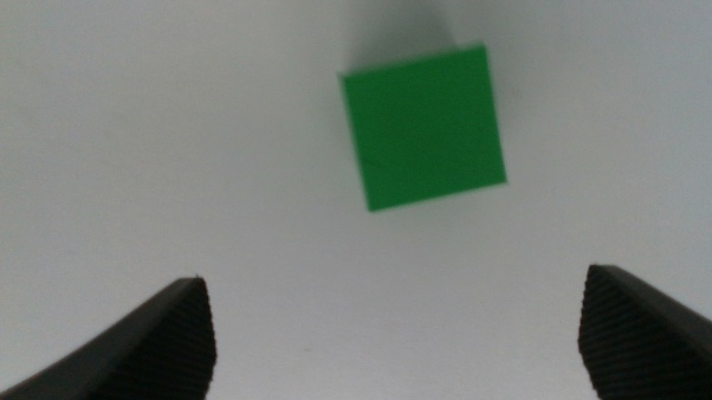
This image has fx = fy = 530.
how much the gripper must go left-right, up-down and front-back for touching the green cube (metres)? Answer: 0.009 m right, 0.031 m up, 0.070 m forward
